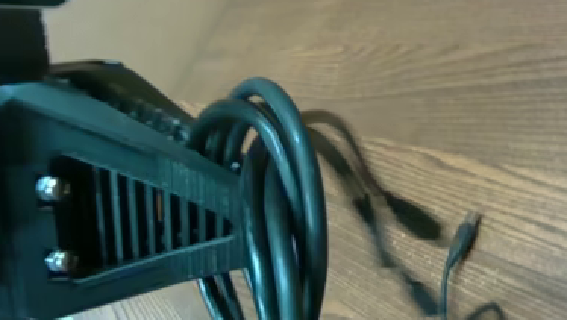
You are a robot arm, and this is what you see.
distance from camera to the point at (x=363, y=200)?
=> 48 cm.
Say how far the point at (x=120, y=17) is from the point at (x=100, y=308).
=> 54 cm.
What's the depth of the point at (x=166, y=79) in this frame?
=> 103 cm.
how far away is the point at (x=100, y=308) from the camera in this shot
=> 77 cm.
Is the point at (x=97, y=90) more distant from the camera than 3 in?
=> Yes.
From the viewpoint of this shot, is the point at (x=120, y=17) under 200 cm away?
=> Yes.
